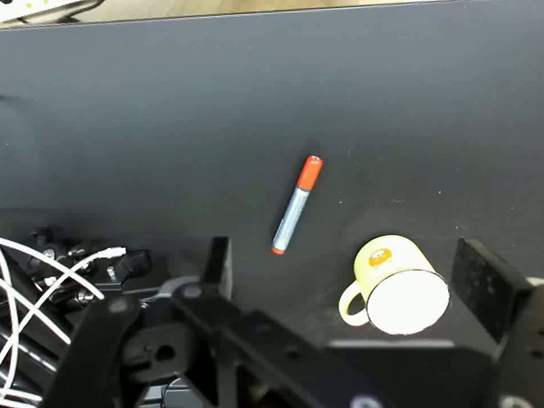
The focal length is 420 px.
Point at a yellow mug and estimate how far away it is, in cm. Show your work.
Location: (402, 288)
Endpoints: (383, 330), (415, 245)
Apparent span = sqrt((415 - 383)^2 + (330 - 245)^2) = 91 px
Real span ≈ 10.9 cm
Depth = focal length * real span / apparent span = 420 * 10.9 / 91 = 50.3 cm
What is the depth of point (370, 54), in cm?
42.9
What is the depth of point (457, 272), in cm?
16.1
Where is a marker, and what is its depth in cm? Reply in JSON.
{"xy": [314, 163], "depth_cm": 46.1}
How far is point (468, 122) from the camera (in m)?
0.467
